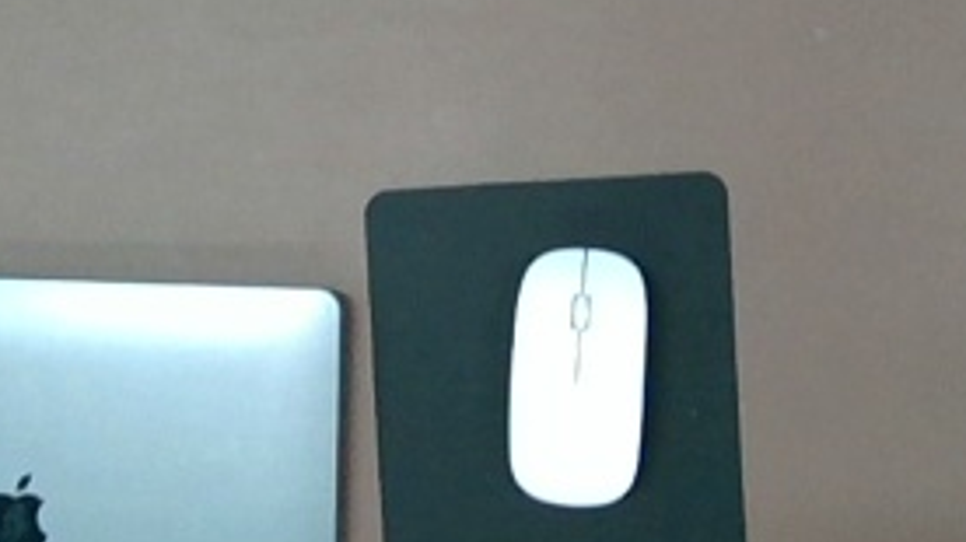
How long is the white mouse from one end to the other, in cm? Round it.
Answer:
11
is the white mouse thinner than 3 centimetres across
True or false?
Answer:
False
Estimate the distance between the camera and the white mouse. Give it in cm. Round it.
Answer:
59
